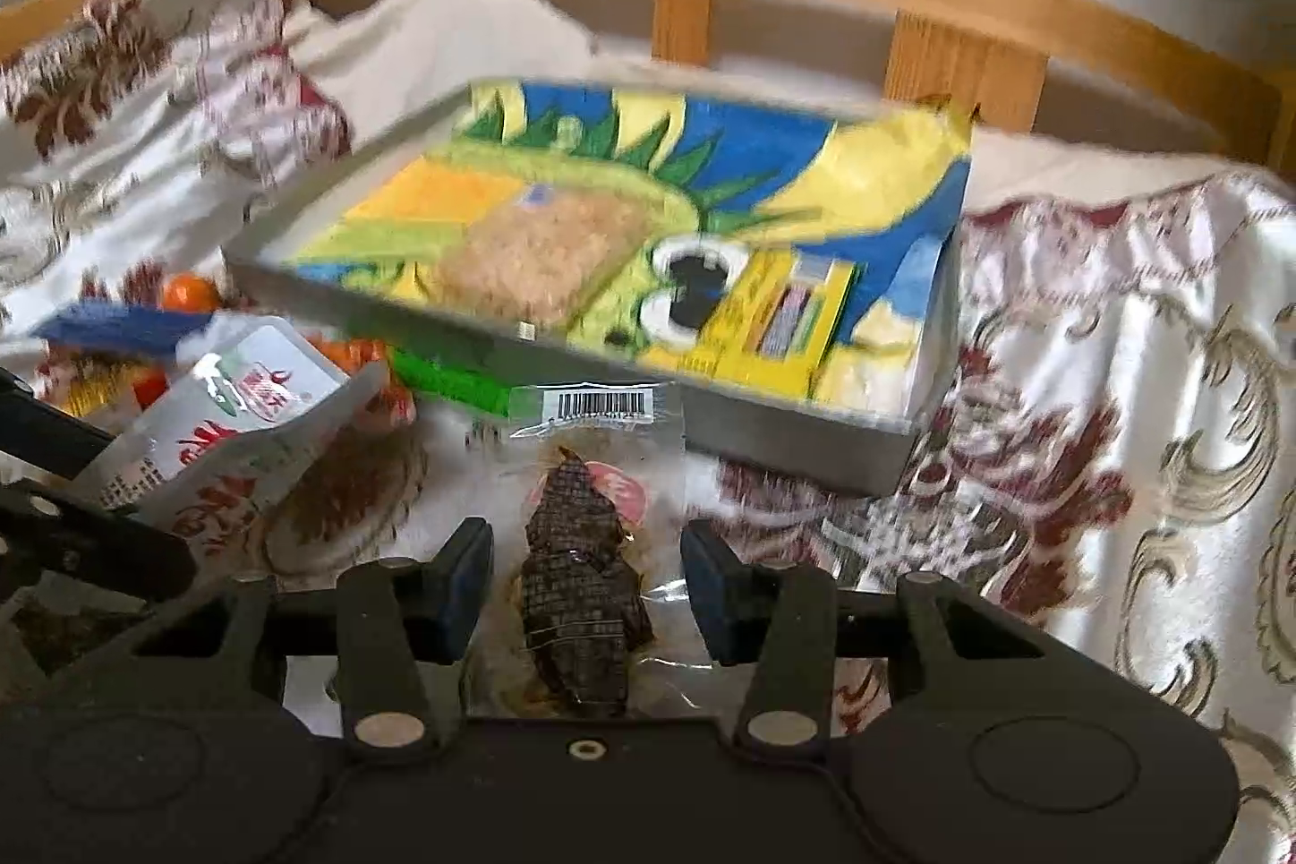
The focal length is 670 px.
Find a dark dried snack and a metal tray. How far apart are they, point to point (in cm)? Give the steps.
Dark dried snack: pixel (582, 612), depth: about 12.3 cm
Metal tray: pixel (836, 447), depth: about 20.4 cm
Gap across the image: about 8.4 cm
Depth gap = 20.4 - 12.3 = 8.1 cm
Total distance = sqrt(gap across the image^2 + depth gap^2) = sqrt(8.4^2 + 8.1^2) = 11.7 cm
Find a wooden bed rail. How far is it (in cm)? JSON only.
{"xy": [980, 30], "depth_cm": 36.8}
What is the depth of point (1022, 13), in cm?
34.4
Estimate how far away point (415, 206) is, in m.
0.399
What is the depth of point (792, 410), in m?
0.204
